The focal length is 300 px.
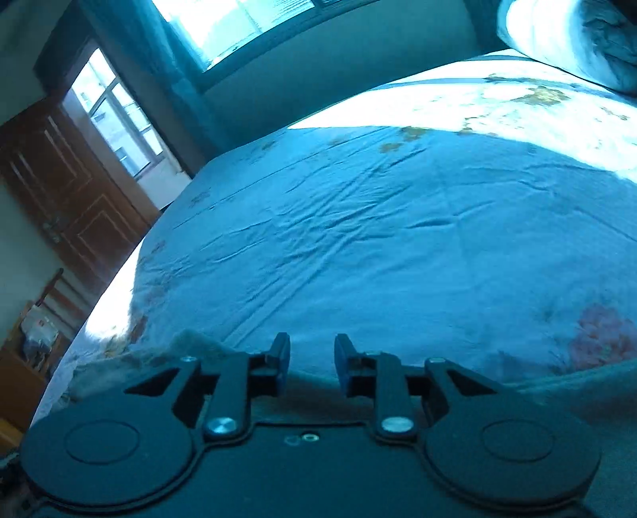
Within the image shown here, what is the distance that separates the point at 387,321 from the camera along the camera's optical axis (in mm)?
229

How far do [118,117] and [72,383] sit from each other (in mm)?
4213

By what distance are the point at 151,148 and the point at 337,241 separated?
4112 millimetres

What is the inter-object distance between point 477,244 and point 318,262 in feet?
0.55

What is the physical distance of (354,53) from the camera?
1182 mm

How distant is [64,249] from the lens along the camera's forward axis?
5.207ft

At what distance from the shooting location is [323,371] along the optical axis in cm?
21.9

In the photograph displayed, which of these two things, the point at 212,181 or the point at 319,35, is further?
the point at 319,35

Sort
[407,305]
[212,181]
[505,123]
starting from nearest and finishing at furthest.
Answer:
[407,305] < [505,123] < [212,181]

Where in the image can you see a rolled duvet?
[577, 36]

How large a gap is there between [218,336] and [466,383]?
294mm

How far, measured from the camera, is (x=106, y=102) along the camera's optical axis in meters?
2.86

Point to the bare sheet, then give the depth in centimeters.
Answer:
(378, 239), 30.6 centimeters

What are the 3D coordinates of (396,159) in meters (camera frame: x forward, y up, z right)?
(0.410, 0.168, 0.125)

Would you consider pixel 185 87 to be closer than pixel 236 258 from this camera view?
No

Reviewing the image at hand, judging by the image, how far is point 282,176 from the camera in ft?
1.98

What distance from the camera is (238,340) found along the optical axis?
29.9 centimetres

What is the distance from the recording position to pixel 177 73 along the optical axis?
1271 millimetres

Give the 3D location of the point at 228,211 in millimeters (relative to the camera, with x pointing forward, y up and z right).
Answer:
(629, 135, -185)
